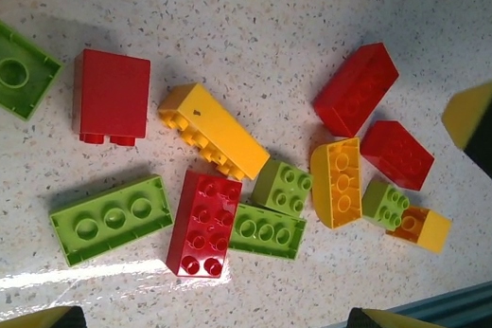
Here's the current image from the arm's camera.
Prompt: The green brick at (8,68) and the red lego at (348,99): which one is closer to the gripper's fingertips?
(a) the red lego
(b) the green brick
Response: (b) the green brick

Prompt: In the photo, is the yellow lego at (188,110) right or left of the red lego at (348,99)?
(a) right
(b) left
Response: (b) left

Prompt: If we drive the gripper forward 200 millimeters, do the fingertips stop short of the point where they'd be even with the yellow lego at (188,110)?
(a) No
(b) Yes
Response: (a) No

